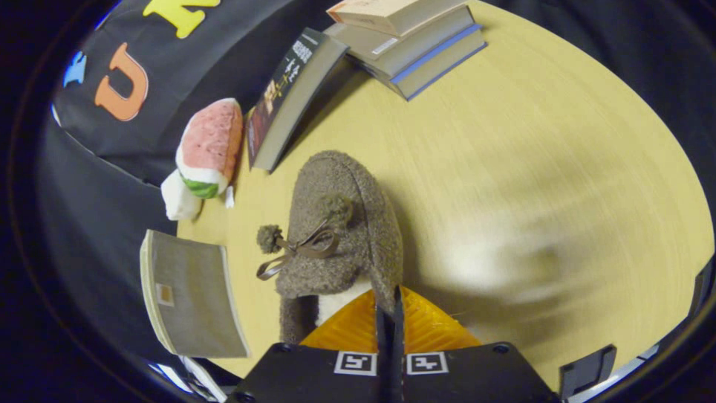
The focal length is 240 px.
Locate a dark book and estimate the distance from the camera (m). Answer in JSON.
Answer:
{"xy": [291, 97], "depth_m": 0.310}

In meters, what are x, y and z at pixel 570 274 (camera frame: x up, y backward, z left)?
(-0.074, -0.124, -0.164)

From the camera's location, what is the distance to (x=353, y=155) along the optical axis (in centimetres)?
31.0

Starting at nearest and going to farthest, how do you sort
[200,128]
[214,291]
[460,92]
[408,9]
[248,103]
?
[408,9] → [460,92] → [214,291] → [200,128] → [248,103]

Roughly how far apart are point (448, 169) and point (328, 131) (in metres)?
0.215

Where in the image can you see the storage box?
(187, 291)

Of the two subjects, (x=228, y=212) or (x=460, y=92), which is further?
(x=228, y=212)

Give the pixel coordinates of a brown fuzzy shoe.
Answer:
(347, 224)

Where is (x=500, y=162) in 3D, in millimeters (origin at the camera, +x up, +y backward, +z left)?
(41, -195, -134)

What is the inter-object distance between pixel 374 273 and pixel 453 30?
338 mm

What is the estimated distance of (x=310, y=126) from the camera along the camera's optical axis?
0.398m

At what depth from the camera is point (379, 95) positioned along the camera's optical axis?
328mm

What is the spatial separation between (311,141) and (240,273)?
295mm

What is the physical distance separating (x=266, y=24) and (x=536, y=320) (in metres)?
0.824

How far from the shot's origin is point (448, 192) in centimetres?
21.7

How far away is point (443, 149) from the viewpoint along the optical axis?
0.781 feet

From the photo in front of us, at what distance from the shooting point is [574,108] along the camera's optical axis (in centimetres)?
15.5

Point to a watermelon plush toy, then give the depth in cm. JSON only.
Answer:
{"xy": [209, 147], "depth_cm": 43.7}

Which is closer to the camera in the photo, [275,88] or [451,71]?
[451,71]

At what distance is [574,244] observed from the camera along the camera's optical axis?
131 millimetres

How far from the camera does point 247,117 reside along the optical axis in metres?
0.595

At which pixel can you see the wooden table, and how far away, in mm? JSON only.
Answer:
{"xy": [548, 172], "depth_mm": 163}
